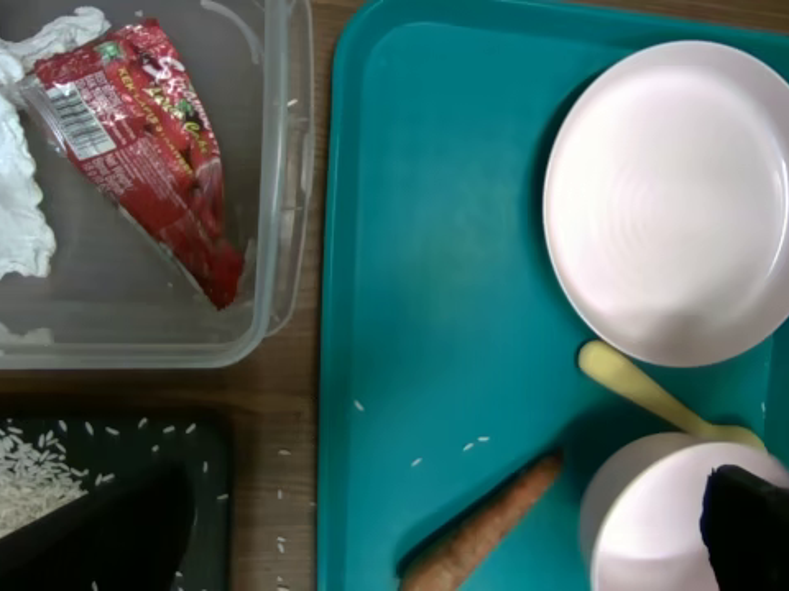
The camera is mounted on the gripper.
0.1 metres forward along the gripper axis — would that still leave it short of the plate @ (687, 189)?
yes
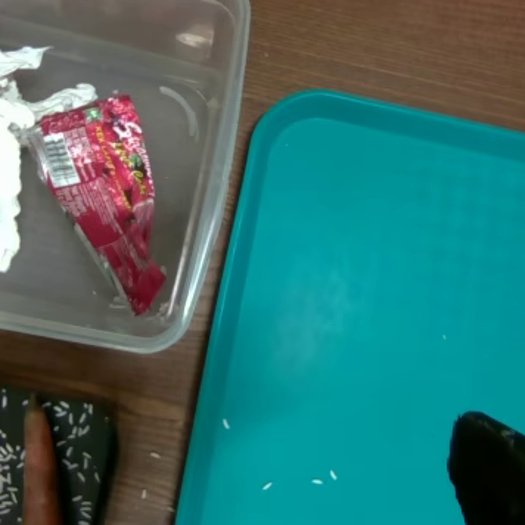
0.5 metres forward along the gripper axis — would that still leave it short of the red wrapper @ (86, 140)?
no
